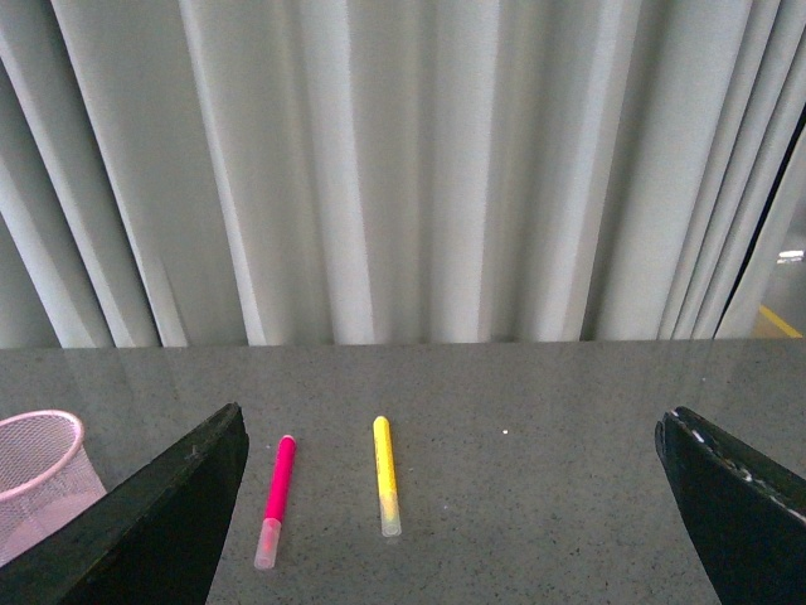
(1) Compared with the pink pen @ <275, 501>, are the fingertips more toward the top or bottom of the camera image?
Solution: top
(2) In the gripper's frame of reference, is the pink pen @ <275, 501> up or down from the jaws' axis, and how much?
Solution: down: 28.8 cm
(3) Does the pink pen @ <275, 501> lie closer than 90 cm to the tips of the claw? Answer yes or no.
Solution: yes
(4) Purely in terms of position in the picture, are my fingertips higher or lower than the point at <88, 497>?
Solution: higher
